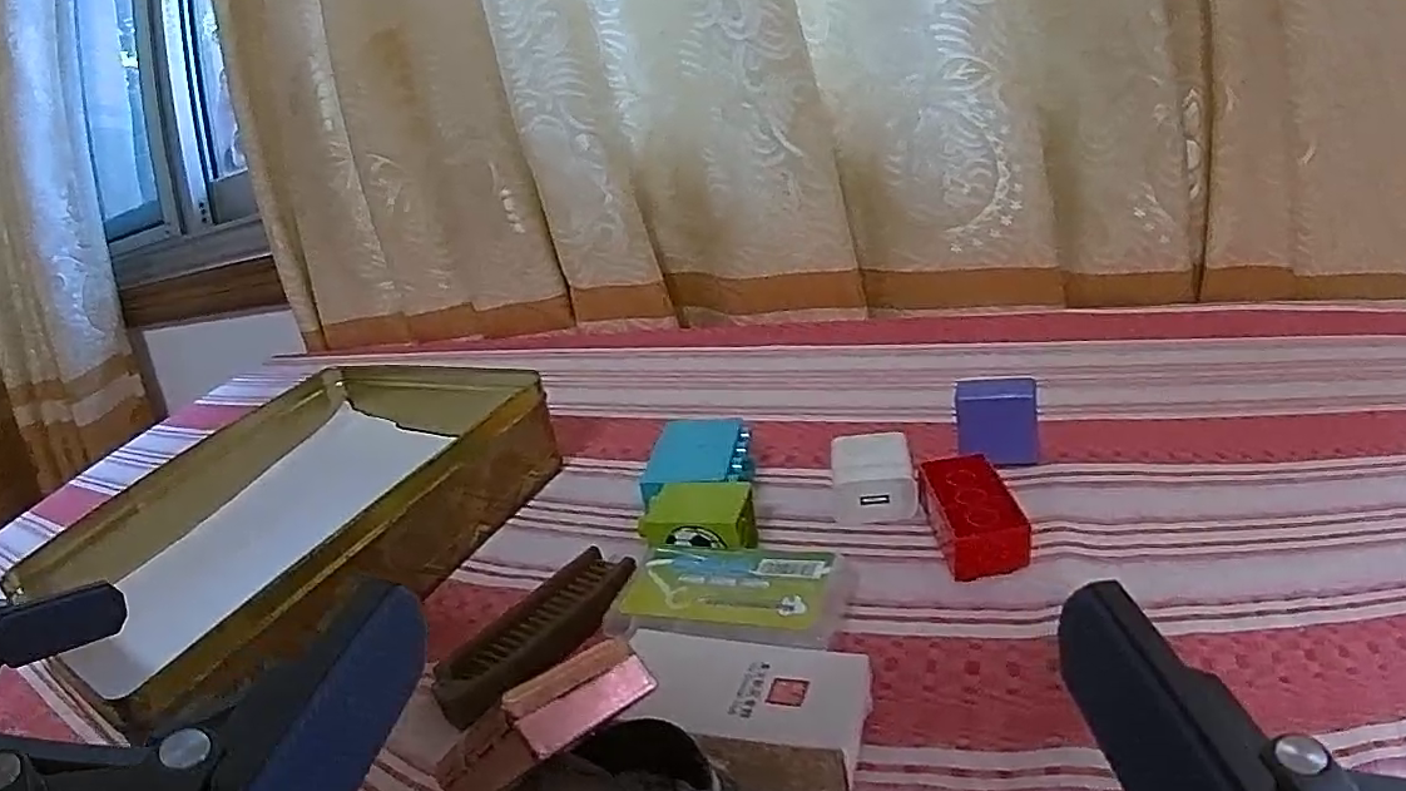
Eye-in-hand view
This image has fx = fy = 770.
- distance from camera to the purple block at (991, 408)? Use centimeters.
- 34.9 centimeters
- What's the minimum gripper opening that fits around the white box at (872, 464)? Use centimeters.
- 3.6 centimeters
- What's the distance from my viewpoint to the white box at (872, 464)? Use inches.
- 13.4 inches
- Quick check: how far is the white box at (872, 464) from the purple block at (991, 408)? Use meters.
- 0.064 meters
